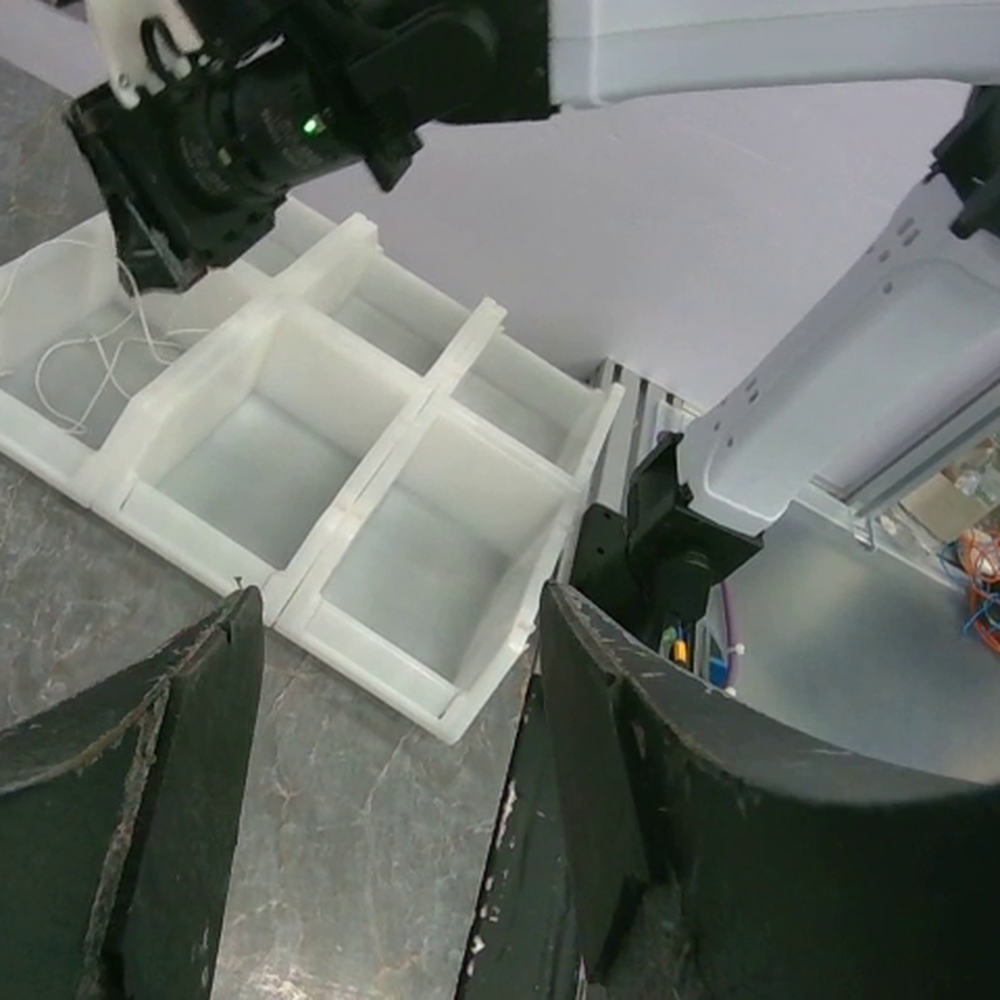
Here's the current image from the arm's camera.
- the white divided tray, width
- about 14.1 inches
